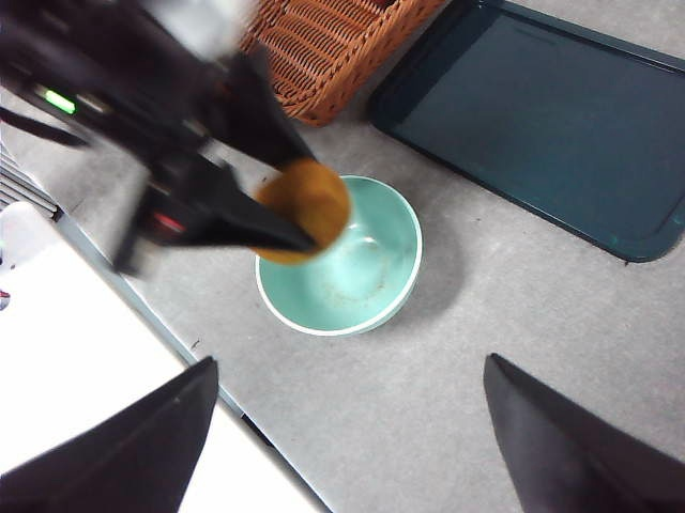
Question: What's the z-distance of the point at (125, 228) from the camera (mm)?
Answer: around 216 mm

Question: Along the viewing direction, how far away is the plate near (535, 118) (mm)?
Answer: around 386 mm

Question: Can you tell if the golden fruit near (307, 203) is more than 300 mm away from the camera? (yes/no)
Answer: no

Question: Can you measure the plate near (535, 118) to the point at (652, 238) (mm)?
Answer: around 128 mm

